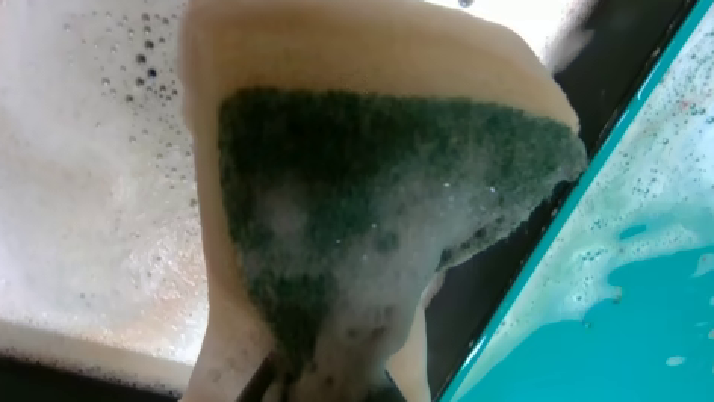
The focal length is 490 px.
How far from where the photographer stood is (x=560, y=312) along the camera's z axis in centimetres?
20.0

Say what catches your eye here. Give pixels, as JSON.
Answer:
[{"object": "soapy yellow-and-green sponge", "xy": [363, 210]}]

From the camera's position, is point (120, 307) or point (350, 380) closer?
point (350, 380)

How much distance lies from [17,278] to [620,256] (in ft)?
0.73

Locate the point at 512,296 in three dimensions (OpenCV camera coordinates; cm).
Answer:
(5.7, 3.6, 18.8)

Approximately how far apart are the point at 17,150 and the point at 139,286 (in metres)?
0.06

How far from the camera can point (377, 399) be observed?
2.78 inches

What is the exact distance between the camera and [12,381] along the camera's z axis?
0.18 meters

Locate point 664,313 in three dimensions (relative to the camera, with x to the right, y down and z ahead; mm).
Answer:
(122, 45, 203)

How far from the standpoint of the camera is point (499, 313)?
0.619 feet

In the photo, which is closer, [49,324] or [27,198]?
[27,198]

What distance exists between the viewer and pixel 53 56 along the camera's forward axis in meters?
0.14

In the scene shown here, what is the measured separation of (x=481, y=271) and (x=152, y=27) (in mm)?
133

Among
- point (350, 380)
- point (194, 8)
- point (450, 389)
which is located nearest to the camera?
point (350, 380)

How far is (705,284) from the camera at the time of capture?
0.20 meters

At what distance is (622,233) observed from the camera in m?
0.19

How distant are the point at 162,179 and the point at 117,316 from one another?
0.06 m

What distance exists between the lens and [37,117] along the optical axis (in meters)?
0.14
